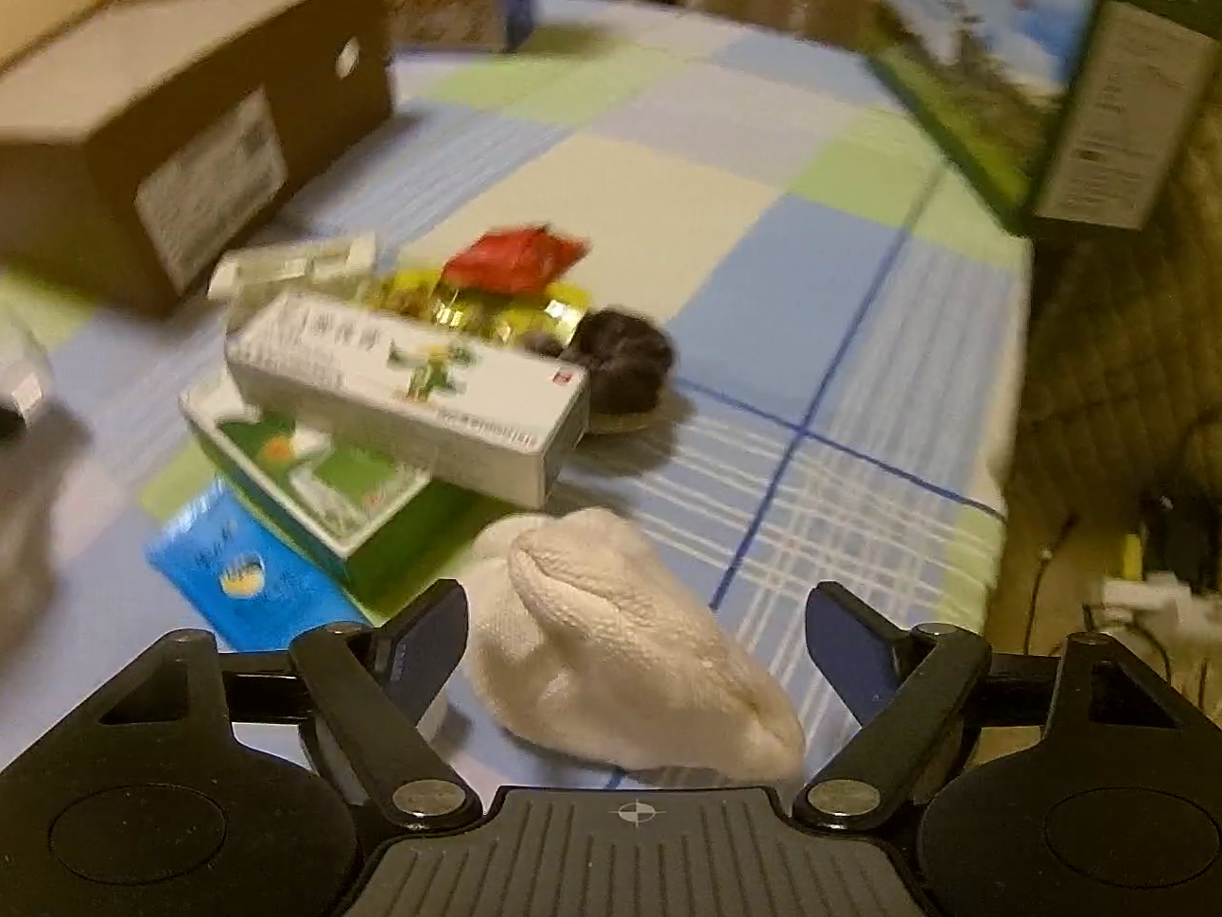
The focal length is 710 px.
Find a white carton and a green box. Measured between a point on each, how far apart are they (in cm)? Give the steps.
White carton: pixel (493, 420), depth ≈ 20.4 cm
Green box: pixel (1055, 53), depth ≈ 30.6 cm
Offset in the image plane ≈ 34.4 cm
Depth offset = 30.6 - 20.4 = 10.2 cm
Distance = √(offset in the image plane² + depth offset²) = √(34.4² + 10.2²) = 35.9 cm
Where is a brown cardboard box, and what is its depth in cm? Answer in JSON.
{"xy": [151, 130], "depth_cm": 26.1}
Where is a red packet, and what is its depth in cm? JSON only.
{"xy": [524, 257], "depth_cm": 30.5}
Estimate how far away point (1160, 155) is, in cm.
33.7
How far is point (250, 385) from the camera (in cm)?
22.5
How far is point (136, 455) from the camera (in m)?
0.253
